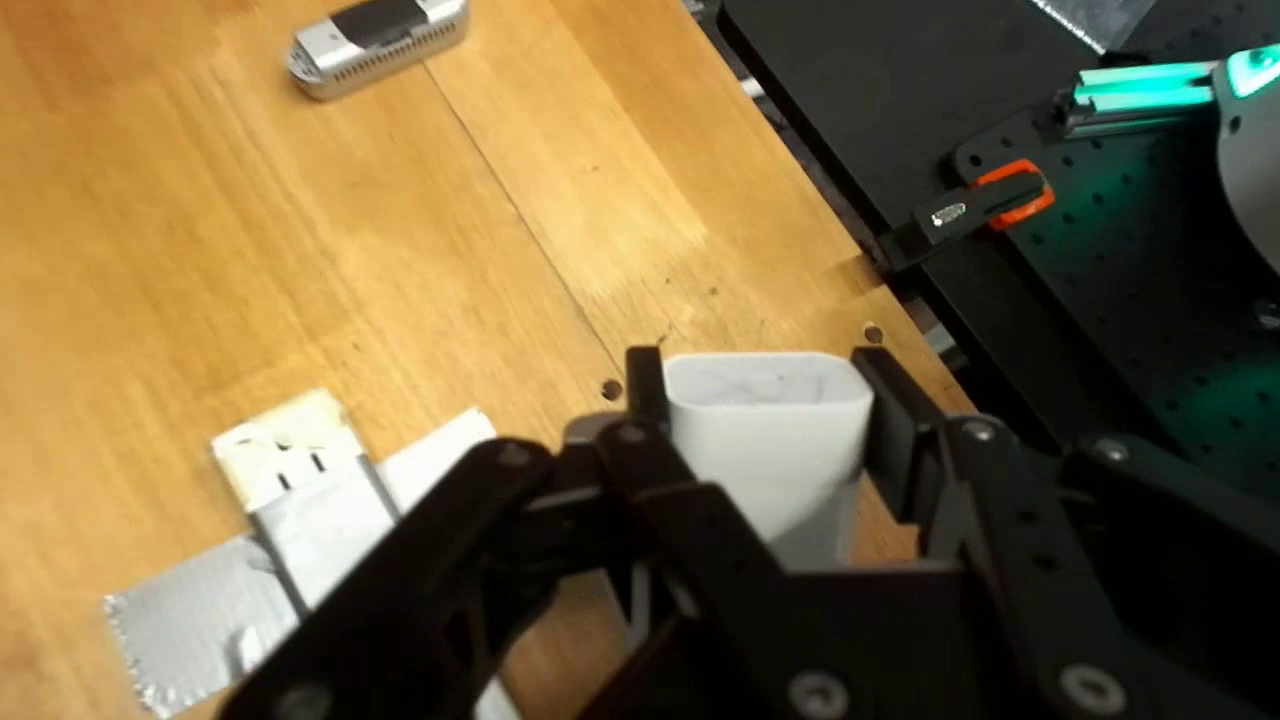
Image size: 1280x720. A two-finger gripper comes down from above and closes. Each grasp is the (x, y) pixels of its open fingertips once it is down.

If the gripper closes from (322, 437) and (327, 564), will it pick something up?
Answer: No

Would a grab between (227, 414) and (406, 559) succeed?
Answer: Yes

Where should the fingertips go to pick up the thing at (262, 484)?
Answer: [[234, 543], [404, 456]]

